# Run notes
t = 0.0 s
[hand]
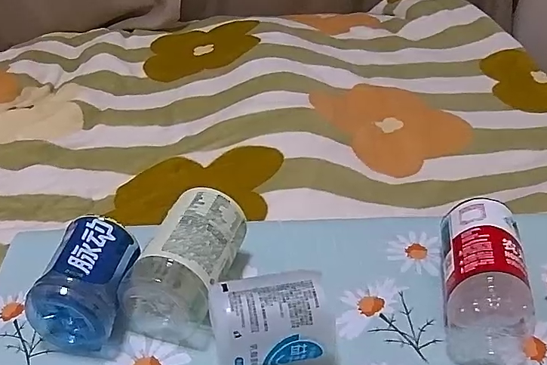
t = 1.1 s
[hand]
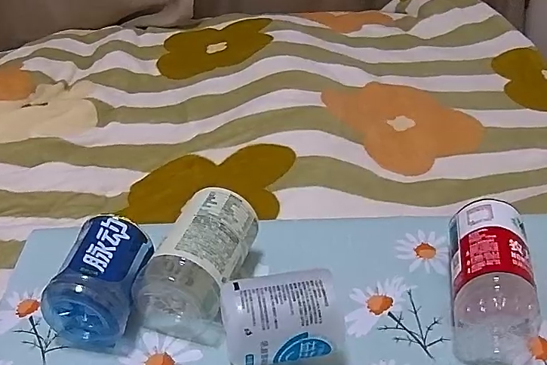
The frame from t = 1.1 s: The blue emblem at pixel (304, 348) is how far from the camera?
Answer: The camera is 14.3 inches from the blue emblem at pixel (304, 348).
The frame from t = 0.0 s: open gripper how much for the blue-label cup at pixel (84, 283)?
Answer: Looks like 2.2 inches.
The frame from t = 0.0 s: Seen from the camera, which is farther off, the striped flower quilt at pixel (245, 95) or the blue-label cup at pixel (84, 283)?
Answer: The striped flower quilt is the more distant one.
